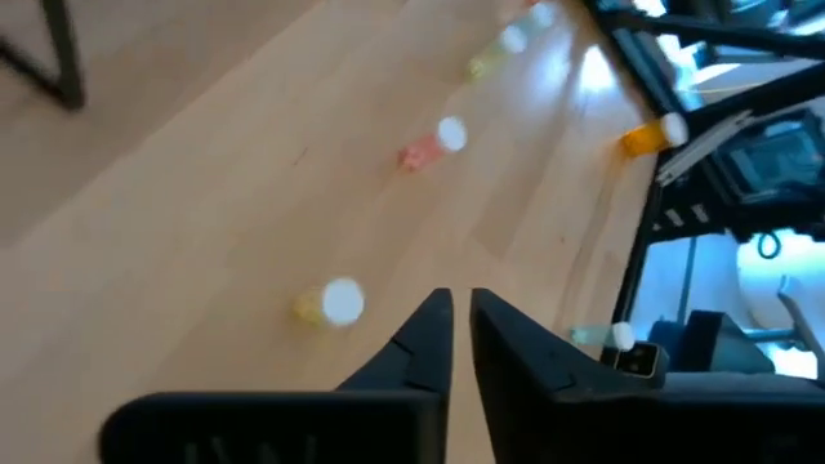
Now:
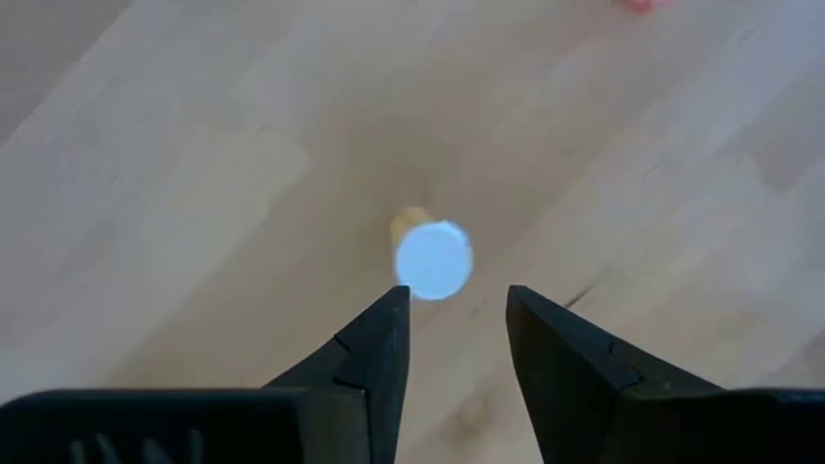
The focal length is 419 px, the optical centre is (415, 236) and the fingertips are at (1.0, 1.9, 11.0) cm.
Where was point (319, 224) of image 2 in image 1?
[244, 307]
